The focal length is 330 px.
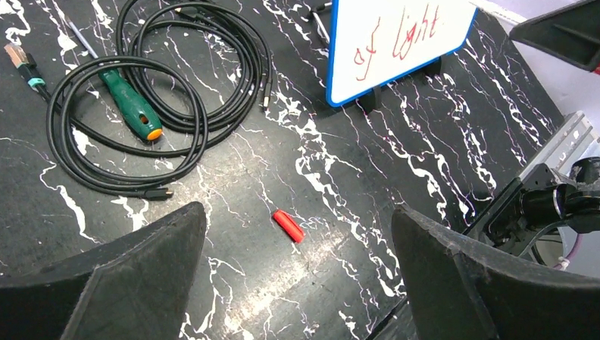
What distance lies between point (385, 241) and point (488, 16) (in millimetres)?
506

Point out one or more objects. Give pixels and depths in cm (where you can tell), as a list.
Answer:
- small red cap (288, 225): 36.5 cm
- green-handled screwdriver (127, 105): 32.3 cm
- black cable coil (85, 162)

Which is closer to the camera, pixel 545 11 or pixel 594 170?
pixel 594 170

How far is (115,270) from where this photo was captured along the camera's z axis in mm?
78

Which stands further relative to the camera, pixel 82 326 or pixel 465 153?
pixel 465 153

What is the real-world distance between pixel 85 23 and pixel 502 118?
0.621m

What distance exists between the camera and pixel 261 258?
0.354 meters

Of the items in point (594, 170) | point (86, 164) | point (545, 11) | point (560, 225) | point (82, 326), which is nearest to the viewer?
point (82, 326)

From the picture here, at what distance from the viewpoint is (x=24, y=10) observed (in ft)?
1.091

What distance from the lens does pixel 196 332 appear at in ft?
1.031

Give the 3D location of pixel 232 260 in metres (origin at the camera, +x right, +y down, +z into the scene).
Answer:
(-0.071, 0.095, 0.343)

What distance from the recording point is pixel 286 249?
36.6 centimetres

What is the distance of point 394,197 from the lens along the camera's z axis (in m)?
0.436

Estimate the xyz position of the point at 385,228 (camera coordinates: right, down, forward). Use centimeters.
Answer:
(11.1, 7.4, 41.9)

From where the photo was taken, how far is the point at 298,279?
14.27 inches

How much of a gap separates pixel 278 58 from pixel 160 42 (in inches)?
5.57

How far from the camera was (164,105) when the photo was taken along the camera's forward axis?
350mm

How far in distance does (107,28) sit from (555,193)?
606 mm
